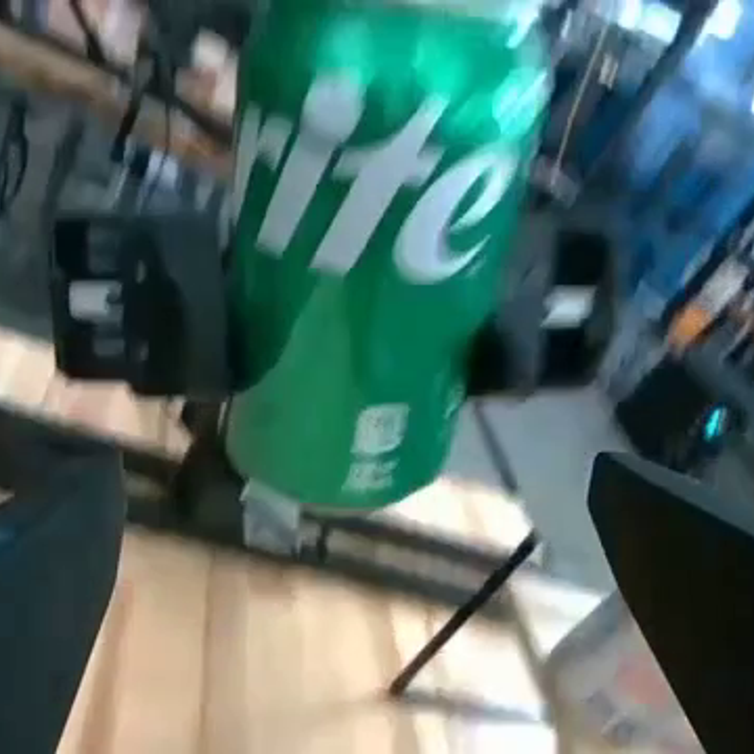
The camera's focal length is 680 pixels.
- the green can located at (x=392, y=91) fingertip range: 6.9 centimeters.
